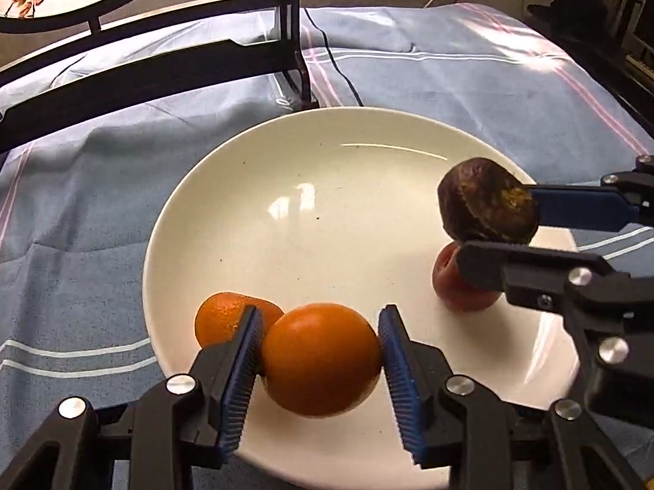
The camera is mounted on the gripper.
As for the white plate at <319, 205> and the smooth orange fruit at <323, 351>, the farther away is the white plate.
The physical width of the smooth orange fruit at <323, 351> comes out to 3.5 centimetres.
